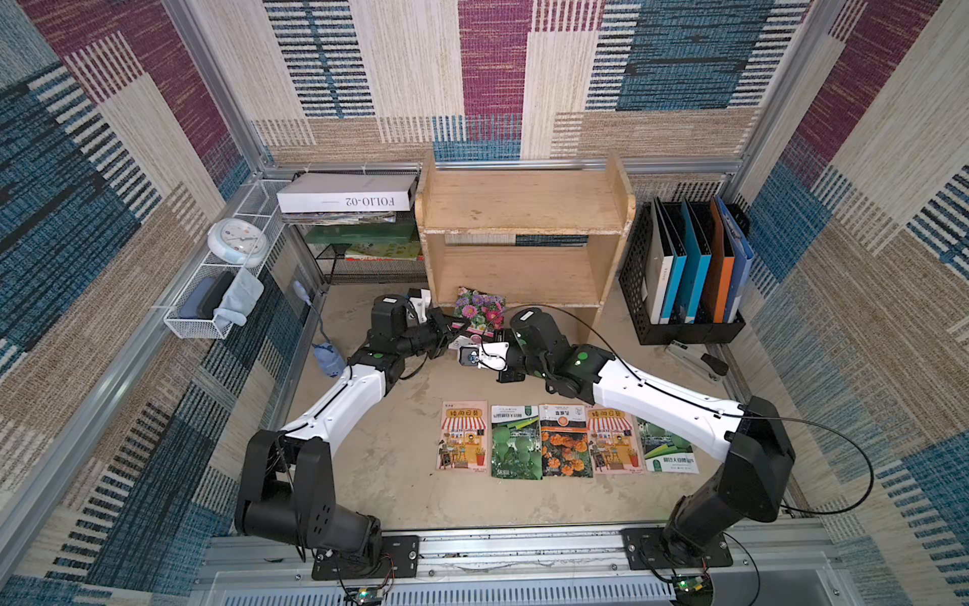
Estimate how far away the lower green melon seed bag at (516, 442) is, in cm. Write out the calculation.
True span: about 11.3 cm
Edges: (491, 442), (540, 442)
Apparent span = 540 - 491 = 49 px
Focal length: about 380 px
Distance = focal length * true span / apparent span = 380 * 11.3 / 49 = 87.6 cm
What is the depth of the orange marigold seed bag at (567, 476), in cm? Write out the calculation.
True span: about 11.0 cm
Edges: (542, 476), (592, 476)
Apparent span = 592 - 542 = 50 px
Distance = focal length * true span / apparent span = 380 * 11.0 / 50 = 83.6 cm
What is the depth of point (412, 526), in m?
0.789
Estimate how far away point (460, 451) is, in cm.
87.9
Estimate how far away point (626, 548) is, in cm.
75.2
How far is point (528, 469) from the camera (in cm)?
85.3
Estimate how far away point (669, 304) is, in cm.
95.7
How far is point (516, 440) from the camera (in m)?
0.891
